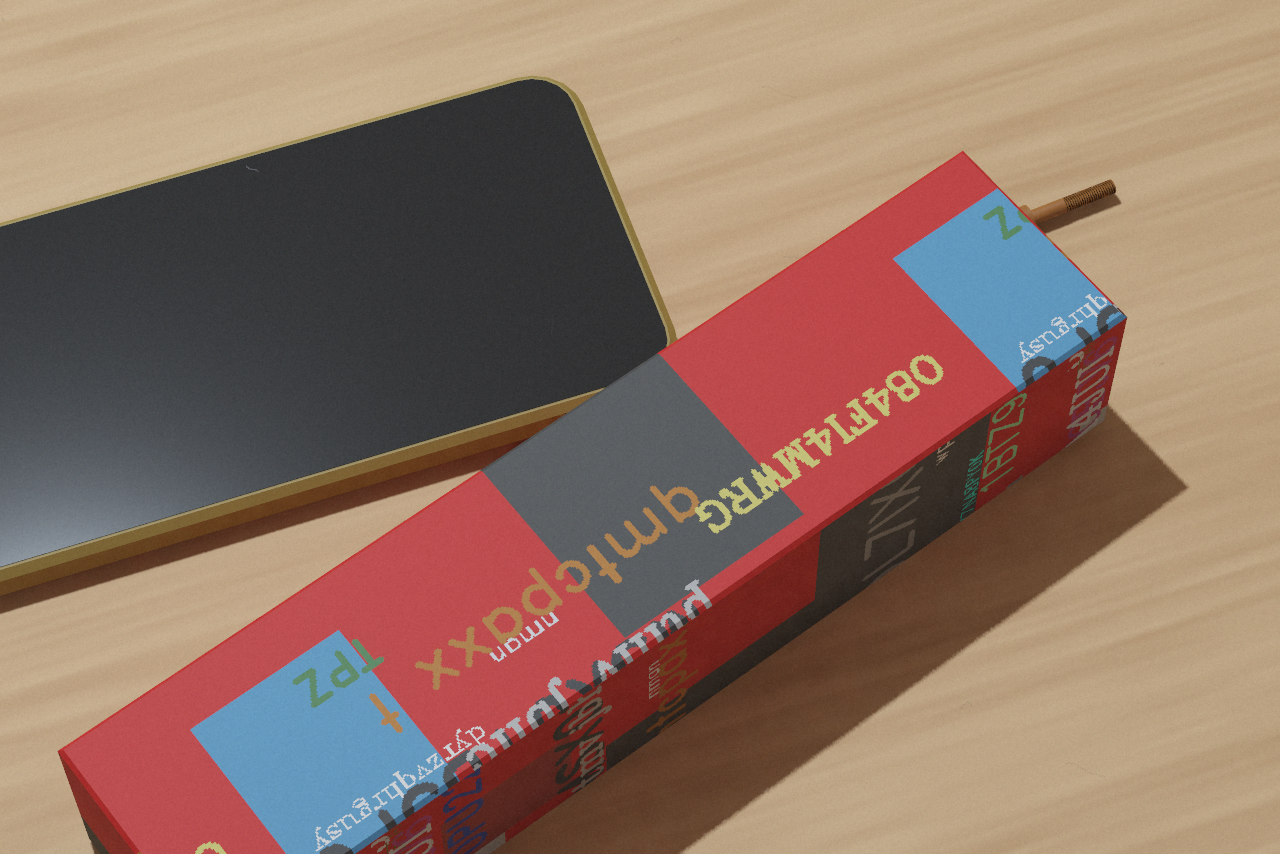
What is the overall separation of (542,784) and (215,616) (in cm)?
7.3

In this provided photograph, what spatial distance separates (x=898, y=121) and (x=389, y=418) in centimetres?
12.1

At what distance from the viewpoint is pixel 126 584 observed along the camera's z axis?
0.627m

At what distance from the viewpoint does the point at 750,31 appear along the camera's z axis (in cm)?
68.8

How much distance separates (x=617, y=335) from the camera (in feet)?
2.109

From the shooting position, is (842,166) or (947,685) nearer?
(947,685)

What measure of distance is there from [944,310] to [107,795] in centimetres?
16.9

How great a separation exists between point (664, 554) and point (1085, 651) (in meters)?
0.085

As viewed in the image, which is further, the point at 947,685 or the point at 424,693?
the point at 947,685

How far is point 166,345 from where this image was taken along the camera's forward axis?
642 mm

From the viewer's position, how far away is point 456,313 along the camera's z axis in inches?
25.41

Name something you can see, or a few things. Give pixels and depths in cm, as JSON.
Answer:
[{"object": "bolt", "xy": [1070, 202], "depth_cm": 66.2}]

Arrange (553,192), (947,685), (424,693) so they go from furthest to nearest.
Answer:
(553,192) > (947,685) > (424,693)

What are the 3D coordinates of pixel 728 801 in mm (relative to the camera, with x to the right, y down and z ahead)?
(16, 66, 605)

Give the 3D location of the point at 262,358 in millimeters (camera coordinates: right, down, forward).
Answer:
(-70, -13, 641)

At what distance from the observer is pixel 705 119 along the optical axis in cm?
67.7

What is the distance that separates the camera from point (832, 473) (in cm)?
59.4

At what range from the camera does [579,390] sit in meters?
0.637
